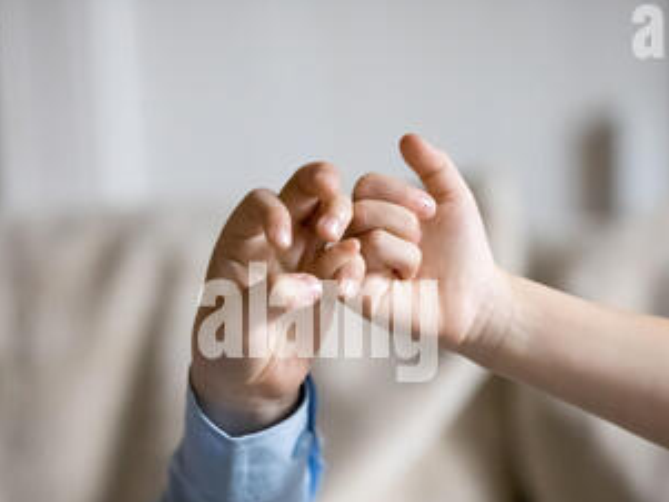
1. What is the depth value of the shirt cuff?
about 25.7 inches
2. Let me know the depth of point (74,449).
about 33.4 inches
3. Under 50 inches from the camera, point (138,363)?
yes
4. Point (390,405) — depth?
about 32.1 inches
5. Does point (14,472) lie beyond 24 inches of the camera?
yes
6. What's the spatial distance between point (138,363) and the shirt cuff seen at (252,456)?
about 9.3 inches
